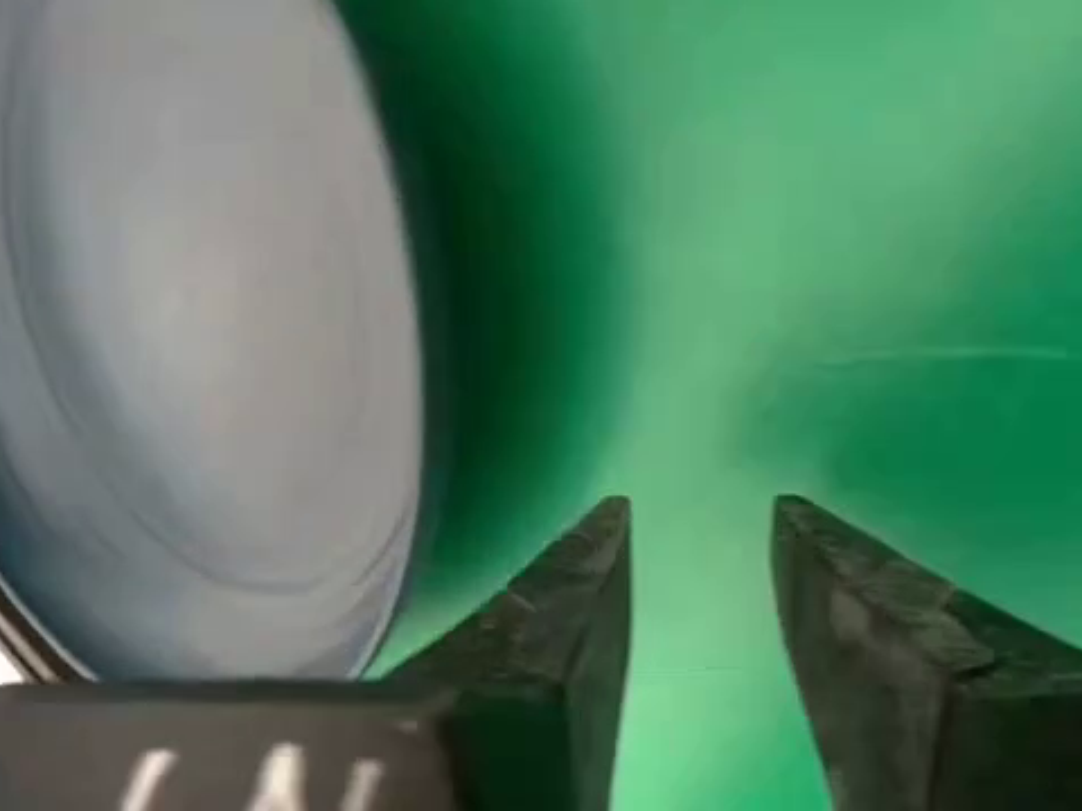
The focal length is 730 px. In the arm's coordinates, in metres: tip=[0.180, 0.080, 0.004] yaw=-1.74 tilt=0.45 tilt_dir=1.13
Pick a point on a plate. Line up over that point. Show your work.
Plate: pixel (161, 339)
Going straight down, the gripper lands at: (741, 503)
Offset right in the image: about -0.161 m
Offset up in the image: about 0.020 m
Image right, in the arm's axes = (cos(yaw), sin(yaw)) = (cos(-1.74), sin(-1.74)) = (-0.168, -0.986)
Image up, in the arm's axes = (-sin(yaw), cos(yaw)) = (0.986, -0.168)
Move = offset right * image right + offset up * image up = -0.161 * (-0.168, -0.986) + 0.020 * (0.986, -0.168) = (0.047, 0.155) m
Goal = tip + move = (0.180, 0.080) + (0.047, 0.155) = (0.227, 0.235) m
Length of the move = sqrt(0.047^2 + 0.155^2) = 0.162 m
Lined up before the move (within 0.02 m)? 0.162 >= 0.02, so no
